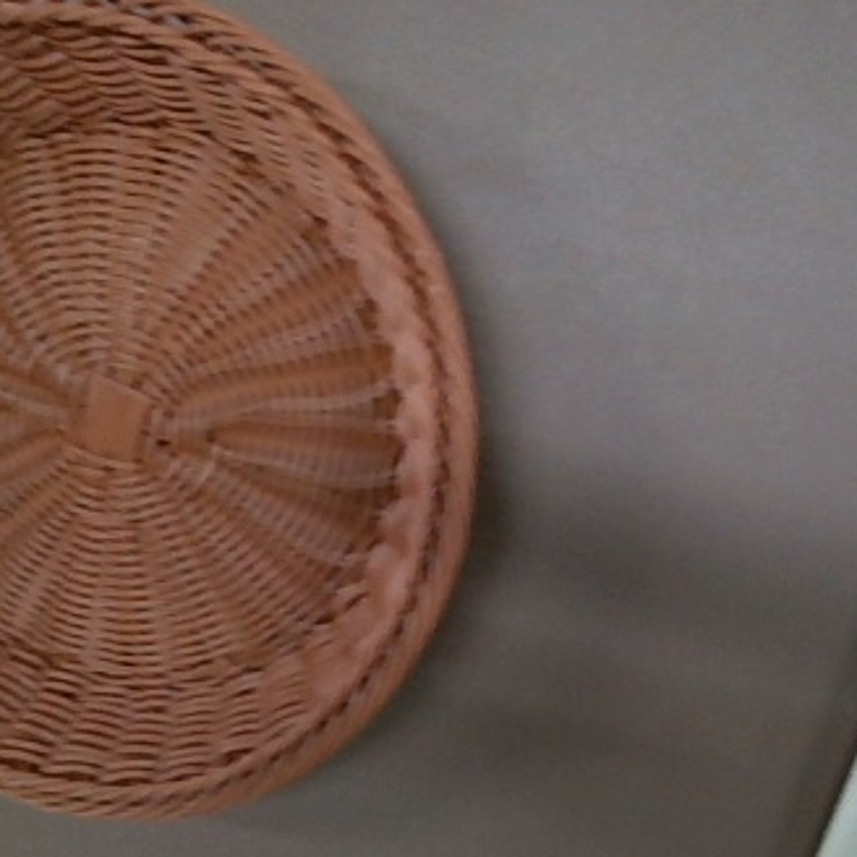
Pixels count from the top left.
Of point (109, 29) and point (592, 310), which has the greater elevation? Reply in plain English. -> Of point (109, 29) and point (592, 310), point (109, 29) is higher.
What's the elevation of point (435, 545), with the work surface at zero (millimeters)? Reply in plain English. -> Relative to the work surface, the height of point (435, 545) is 57 millimetres.
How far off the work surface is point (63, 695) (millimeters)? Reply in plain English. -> Point (63, 695) is 22 millimetres above the work surface.
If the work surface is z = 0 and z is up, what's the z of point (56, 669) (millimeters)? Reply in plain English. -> Measured up from the work surface, point (56, 669) is at 16 millimetres.
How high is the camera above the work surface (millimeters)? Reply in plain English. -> The lens's height over the work surface is 378 millimetres.
